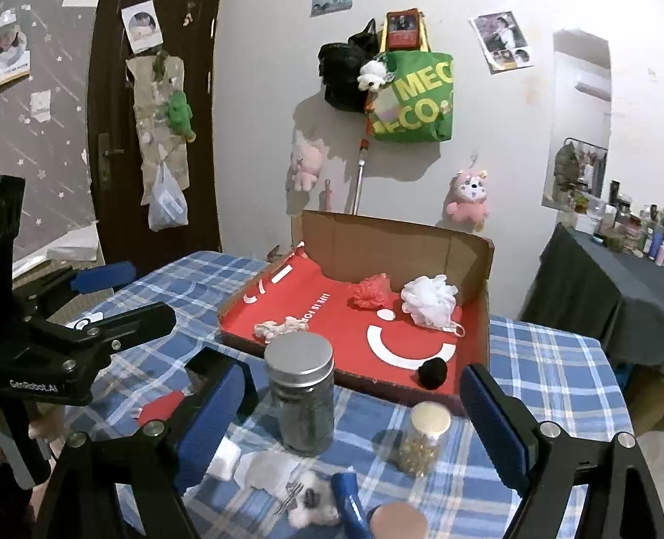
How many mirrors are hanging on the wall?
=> There is one mirror on the wall.
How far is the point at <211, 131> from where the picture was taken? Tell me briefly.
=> It's about 158.5 cm away.
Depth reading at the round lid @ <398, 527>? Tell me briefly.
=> 18.6 cm or so.
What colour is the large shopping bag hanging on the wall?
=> Green with yellow lettering
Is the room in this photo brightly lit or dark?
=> The room is brightly lit, with the white wall looking especially bright.
